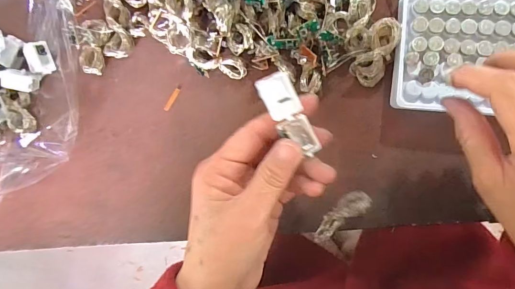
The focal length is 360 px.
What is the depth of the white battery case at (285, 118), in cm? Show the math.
Endpoints: (269, 74), (308, 156)
True size ≈ 5.8 cm
Size in the image = √((308 - 269)² + (156 - 74)²) = 91 px
Depth = focal length × true size / size in the image = 360 × 5.8 / 91 = 22.9 cm
